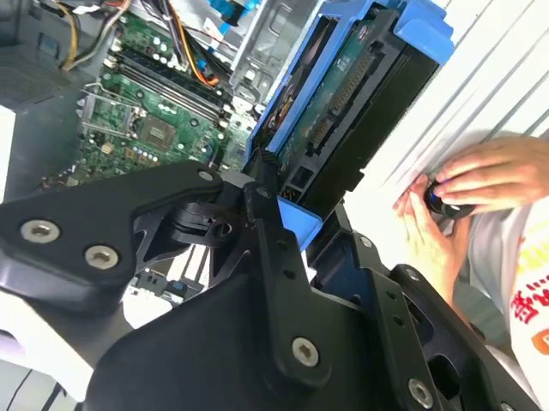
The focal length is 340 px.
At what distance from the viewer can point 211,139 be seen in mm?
456

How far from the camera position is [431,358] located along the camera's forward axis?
3.83 inches

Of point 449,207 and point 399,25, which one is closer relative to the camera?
point 399,25

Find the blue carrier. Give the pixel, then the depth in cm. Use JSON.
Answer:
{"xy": [339, 95], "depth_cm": 11.4}

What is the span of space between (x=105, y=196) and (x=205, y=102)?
36.6 cm

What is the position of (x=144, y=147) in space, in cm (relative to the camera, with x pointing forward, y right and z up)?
(46.5, -17.6, 7.7)

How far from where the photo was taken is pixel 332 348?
7.4cm

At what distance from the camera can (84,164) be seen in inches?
18.99

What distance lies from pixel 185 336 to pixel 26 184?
0.424 meters

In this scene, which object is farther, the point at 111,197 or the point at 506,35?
the point at 506,35

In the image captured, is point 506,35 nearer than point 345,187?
No

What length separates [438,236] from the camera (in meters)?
0.467

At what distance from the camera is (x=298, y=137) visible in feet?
0.448

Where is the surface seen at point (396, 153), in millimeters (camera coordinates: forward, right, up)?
(474, 173, 70)

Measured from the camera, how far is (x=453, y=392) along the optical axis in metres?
0.088

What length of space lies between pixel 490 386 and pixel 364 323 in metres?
0.033

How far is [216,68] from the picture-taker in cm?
35.3
